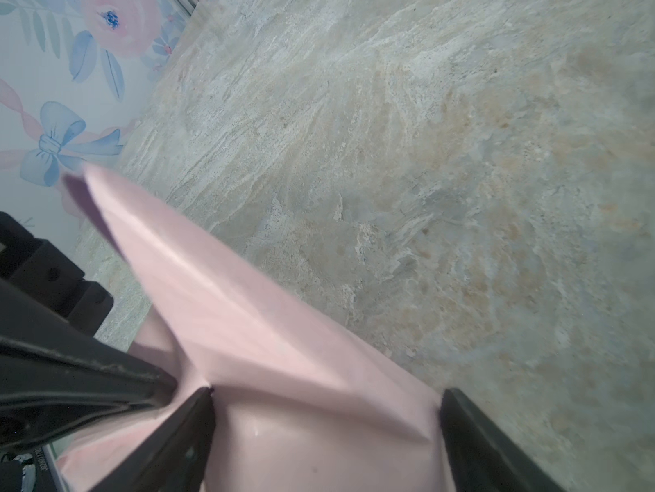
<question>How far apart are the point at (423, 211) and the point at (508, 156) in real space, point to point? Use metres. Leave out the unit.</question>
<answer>0.068</answer>
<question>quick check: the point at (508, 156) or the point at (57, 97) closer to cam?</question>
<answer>point at (508, 156)</answer>
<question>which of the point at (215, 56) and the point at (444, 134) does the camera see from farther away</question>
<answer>point at (215, 56)</answer>
